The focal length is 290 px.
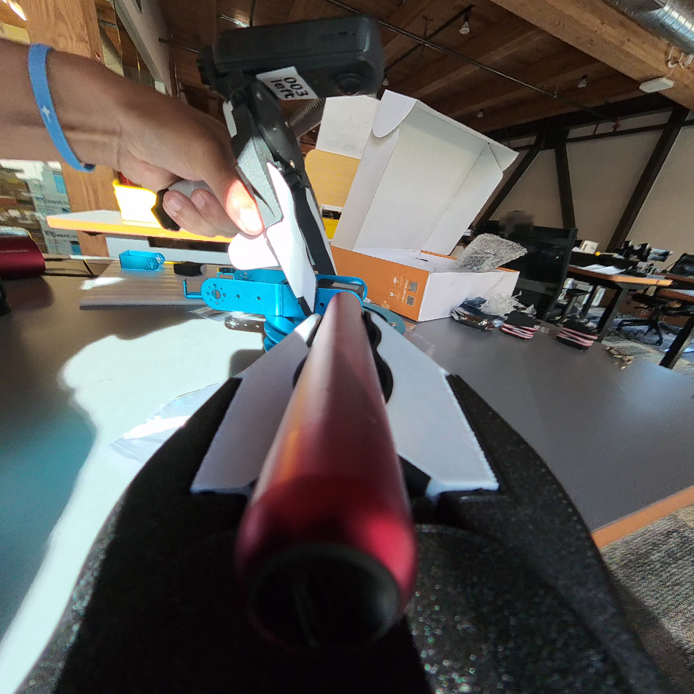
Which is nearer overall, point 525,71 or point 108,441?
point 108,441

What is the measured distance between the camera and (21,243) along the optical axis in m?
0.430

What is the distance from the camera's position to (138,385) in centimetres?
25.1

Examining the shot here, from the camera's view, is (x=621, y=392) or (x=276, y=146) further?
(x=621, y=392)

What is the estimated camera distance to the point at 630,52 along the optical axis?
300.0cm

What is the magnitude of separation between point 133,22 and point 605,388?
504.8 centimetres

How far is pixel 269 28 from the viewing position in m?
0.184

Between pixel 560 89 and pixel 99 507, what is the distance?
24.799 ft

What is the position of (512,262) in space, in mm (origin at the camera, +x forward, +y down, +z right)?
(2211, -641, 1255)

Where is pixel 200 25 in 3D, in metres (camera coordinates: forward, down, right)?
(4.732, -5.220, -2.388)

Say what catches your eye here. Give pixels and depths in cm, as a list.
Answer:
- red electric screwdriver (330, 432): 5.8 cm
- blue assembly (262, 296): 22.6 cm

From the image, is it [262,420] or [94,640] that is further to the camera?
[262,420]

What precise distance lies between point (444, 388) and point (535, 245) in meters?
2.429

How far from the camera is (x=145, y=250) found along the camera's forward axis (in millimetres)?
1188

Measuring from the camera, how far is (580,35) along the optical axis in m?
2.842

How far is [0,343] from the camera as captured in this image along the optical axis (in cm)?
28.0

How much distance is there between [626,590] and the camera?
0.857 metres

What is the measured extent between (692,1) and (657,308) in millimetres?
2704
